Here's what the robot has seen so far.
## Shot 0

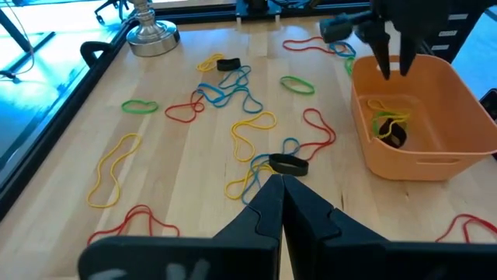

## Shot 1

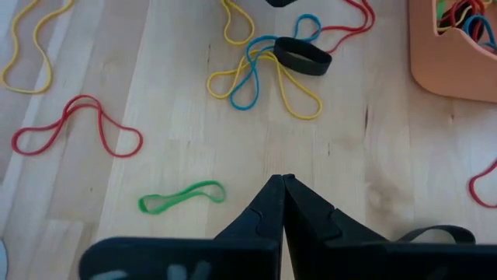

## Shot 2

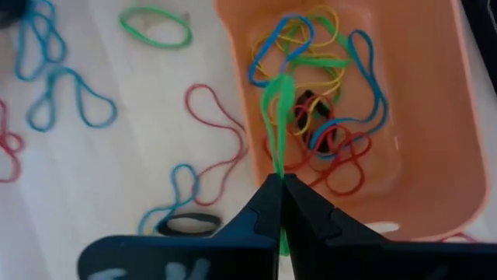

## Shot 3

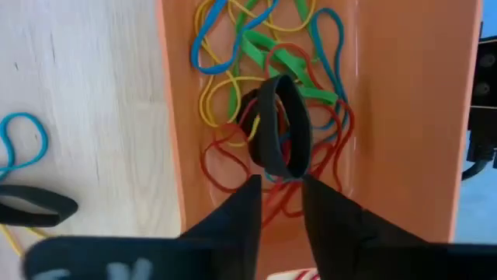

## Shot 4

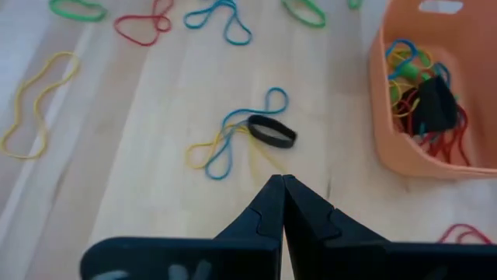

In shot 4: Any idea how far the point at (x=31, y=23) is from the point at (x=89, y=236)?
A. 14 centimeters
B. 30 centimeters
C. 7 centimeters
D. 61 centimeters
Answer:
B
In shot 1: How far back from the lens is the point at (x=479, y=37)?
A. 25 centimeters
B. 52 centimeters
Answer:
A
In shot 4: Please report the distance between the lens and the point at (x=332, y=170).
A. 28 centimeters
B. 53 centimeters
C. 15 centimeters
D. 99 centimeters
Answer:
A
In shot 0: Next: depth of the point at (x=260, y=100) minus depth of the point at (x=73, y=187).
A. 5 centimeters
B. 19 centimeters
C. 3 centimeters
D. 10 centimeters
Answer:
D
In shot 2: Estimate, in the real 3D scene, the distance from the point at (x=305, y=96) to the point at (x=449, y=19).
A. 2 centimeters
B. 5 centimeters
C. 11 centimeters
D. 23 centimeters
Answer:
C
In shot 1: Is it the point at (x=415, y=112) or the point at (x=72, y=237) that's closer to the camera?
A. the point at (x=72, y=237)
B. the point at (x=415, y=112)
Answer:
A
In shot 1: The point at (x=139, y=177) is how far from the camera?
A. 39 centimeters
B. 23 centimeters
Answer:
B
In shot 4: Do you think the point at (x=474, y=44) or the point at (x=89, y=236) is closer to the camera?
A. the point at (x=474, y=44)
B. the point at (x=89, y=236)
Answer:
B
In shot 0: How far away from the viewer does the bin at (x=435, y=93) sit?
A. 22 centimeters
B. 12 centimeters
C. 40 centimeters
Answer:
C
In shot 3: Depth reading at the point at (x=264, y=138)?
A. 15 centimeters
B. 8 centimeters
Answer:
A
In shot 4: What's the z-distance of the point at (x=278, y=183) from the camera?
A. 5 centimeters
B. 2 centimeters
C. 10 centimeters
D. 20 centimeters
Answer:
C
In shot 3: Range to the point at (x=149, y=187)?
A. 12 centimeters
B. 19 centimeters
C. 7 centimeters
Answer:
B
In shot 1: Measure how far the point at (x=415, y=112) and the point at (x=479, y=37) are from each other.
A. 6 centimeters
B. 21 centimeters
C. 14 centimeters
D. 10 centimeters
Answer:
D
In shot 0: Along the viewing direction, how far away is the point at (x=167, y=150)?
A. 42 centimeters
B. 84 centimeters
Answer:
A
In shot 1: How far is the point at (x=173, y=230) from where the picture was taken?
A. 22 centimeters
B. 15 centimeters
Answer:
A
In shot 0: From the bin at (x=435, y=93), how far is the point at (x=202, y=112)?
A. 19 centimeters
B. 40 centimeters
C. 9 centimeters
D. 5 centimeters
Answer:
B
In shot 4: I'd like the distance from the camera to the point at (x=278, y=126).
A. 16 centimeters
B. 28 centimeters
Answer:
B
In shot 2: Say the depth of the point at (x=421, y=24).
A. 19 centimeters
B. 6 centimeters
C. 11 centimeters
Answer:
A
